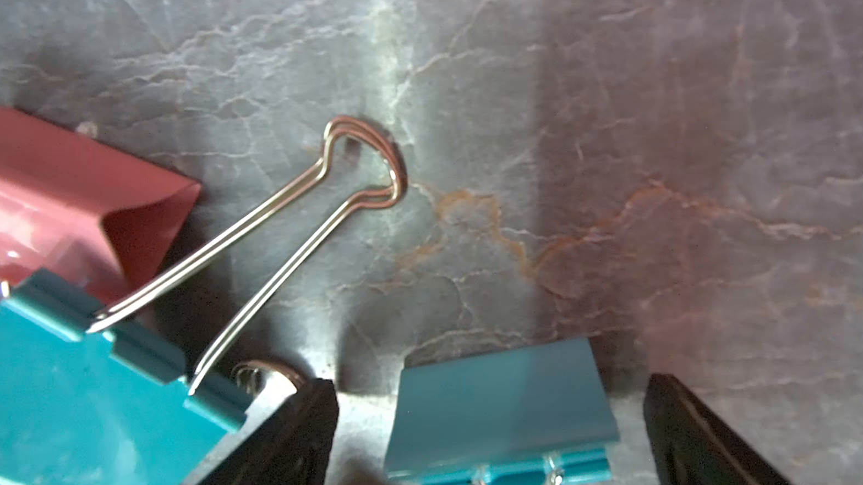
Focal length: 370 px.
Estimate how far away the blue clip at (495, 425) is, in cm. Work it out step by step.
Physical span ≈ 5.1 cm
Endpoints: (388, 445), (609, 405)
Span in the image = √((609 - 388)² + (445 - 405)²) = 225 px
Distance = focal length · physical span / span in the image = 370 · 5.1 / 225 = 8.4 cm
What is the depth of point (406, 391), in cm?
9.5
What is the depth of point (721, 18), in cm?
8.7
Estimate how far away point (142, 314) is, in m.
0.10
